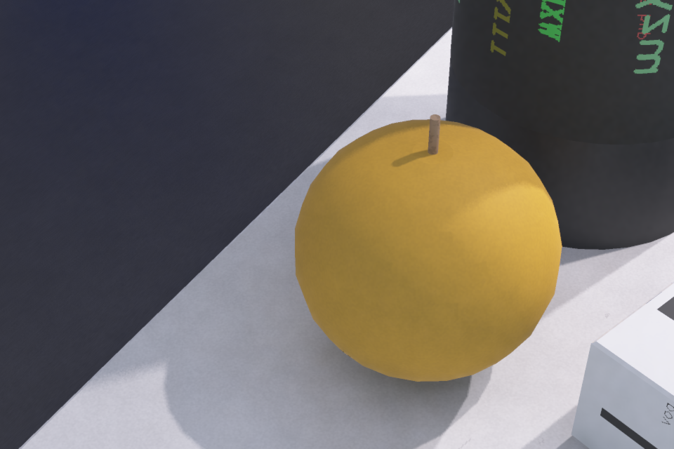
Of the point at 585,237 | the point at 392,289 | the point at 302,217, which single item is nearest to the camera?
the point at 392,289

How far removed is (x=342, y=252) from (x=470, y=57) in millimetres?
90

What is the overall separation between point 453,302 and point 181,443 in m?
0.081

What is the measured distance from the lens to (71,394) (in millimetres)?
1106

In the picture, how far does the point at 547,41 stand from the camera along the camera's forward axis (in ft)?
0.961

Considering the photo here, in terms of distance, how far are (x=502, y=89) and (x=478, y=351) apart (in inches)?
3.37

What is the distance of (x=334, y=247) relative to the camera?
261 mm

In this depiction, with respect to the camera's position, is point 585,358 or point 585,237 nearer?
point 585,358

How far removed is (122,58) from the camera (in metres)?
1.590

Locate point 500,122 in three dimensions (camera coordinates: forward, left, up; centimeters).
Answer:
(31.9, -4.8, 3.0)

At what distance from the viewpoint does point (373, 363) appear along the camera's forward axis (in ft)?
0.892

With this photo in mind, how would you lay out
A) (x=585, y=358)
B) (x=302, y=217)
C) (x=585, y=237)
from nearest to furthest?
1. (x=302, y=217)
2. (x=585, y=358)
3. (x=585, y=237)

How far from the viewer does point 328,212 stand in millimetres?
265

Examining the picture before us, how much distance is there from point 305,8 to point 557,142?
1.426 m

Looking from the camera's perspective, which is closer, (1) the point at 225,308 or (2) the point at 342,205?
(2) the point at 342,205

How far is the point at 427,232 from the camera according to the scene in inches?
9.93

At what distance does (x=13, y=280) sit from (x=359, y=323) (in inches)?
41.00

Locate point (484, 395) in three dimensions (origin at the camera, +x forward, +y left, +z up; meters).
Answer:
(0.290, -0.039, -0.045)

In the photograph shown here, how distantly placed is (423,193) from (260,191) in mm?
1104

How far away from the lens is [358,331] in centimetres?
26.4

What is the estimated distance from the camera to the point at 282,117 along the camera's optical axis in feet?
4.840

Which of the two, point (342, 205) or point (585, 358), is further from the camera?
point (585, 358)

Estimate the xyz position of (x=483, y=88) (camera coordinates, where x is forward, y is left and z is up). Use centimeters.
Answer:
(31.9, -4.3, 4.0)
